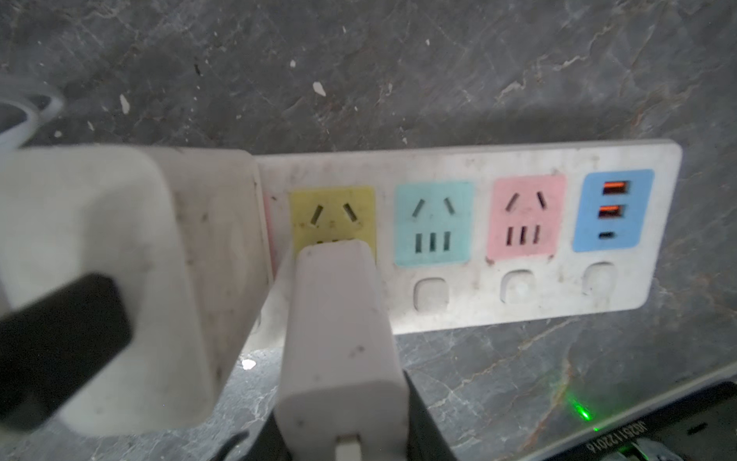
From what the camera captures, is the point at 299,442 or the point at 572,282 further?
the point at 572,282

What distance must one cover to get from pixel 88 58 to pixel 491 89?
0.591ft

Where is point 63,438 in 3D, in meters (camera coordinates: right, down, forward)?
(-0.174, 0.111, 0.139)

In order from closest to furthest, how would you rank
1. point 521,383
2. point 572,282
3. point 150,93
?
1. point 150,93
2. point 572,282
3. point 521,383

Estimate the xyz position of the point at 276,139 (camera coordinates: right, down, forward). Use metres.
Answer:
(-0.044, -0.040, 0.122)

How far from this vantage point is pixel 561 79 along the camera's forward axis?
0.456 ft

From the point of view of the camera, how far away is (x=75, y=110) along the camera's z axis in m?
0.106

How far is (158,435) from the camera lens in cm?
14.8

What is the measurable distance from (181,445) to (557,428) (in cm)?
25.7

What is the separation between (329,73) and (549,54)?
0.109m

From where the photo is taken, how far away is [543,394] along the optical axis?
189mm

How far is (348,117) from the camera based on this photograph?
4.95 inches

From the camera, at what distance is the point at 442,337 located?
16.4cm

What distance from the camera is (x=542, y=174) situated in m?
0.116

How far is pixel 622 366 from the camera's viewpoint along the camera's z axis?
19.5 cm

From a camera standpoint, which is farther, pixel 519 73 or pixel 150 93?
pixel 519 73

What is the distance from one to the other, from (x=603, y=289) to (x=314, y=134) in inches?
6.15

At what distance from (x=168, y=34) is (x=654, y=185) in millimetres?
219

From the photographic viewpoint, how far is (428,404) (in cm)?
17.5

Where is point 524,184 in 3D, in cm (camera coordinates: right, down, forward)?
(6.6, -1.8, 11.6)

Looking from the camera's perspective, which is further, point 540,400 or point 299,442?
point 540,400

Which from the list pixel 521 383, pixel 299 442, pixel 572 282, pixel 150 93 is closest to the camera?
pixel 299 442

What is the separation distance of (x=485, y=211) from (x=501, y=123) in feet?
0.173
